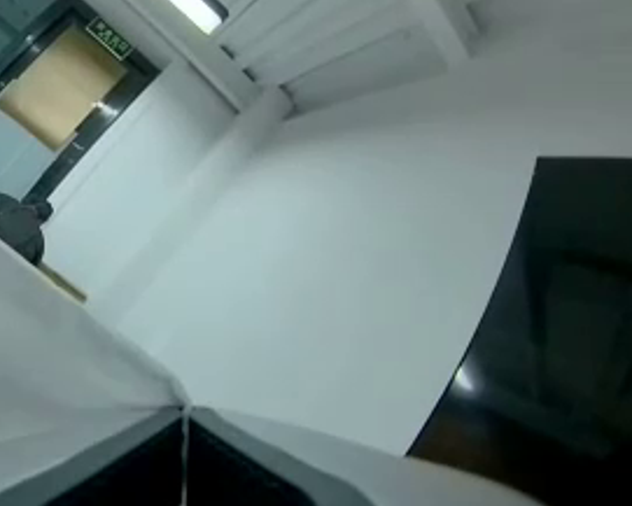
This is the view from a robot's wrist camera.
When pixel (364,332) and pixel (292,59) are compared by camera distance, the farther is pixel (292,59).
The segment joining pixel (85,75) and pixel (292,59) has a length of 4.9 ft.
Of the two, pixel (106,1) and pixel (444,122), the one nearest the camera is pixel (444,122).
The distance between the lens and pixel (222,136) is 7.4 ft.
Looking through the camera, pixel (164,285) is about 5.8 ft away.
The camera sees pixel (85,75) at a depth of 6.5 ft.
